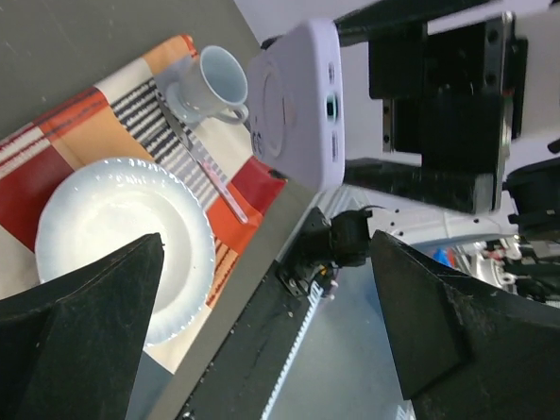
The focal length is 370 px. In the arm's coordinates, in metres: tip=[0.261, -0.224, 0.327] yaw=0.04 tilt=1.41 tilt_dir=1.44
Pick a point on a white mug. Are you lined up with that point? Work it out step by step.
White mug: pixel (212, 96)
Going straight down, the gripper lands at: (35, 316)
Offset right in the picture: about 0.115 m
Offset up in the picture: about 0.280 m
Picture right, in the arm's axes = (cos(yaw), sin(yaw)) = (cos(0.04), sin(0.04)) = (0.999, 0.040)
Picture up, in the arm's axes = (-sin(yaw), cos(yaw)) = (-0.040, 0.999)
Move = offset right * picture right + offset up * picture up = 0.115 * (0.999, 0.040) + 0.280 * (-0.040, 0.999) = (0.104, 0.284) m
Goal = tip + move = (0.261, -0.224) + (0.104, 0.284) = (0.365, 0.060) m
Distance to move = sqrt(0.104^2 + 0.284^2) = 0.302 m
Lined up (within 0.02 m)? 0.302 >= 0.02, so no
